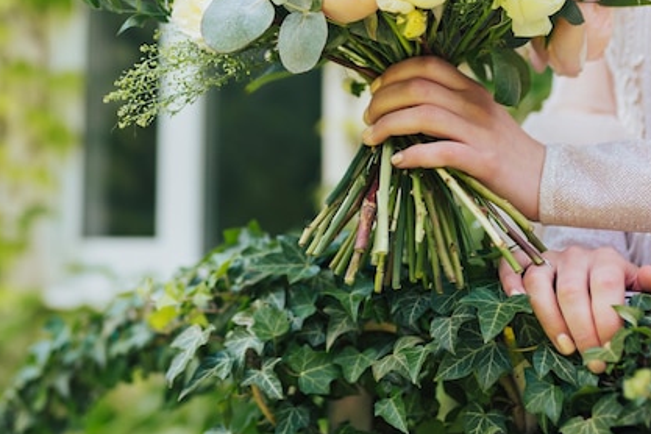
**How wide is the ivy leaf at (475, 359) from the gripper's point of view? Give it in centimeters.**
4.4

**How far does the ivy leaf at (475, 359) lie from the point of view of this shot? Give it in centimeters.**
92.6

